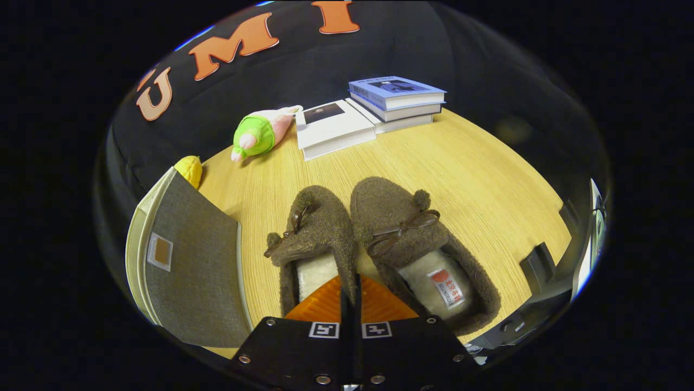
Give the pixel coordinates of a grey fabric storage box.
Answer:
(189, 260)

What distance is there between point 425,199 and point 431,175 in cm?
13.3

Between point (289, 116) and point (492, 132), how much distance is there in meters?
0.926

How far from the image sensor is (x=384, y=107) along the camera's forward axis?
30.3 cm

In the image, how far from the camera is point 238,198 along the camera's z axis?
1.086 feet

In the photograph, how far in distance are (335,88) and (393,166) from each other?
0.557m

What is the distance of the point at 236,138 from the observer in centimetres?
33.8

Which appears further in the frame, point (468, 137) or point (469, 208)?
point (468, 137)

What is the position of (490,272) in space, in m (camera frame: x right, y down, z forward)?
(0.169, 0.098, 0.149)

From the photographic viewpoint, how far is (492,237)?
17.8cm

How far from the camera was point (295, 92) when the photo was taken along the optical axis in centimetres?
54.5

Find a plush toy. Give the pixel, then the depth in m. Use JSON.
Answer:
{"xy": [260, 133], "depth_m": 0.338}

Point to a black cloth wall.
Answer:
[390,49]

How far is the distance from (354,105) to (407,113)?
189mm

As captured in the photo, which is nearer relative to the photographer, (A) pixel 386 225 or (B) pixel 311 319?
(B) pixel 311 319

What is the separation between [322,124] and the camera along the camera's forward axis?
38.4cm

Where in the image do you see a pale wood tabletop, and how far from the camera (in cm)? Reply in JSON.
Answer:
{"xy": [477, 179], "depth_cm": 24.4}

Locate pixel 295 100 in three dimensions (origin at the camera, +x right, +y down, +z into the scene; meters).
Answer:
(-0.224, -0.471, 0.576)

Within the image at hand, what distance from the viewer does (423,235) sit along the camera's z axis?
0.450 ft

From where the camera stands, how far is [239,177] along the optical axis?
38.3 centimetres
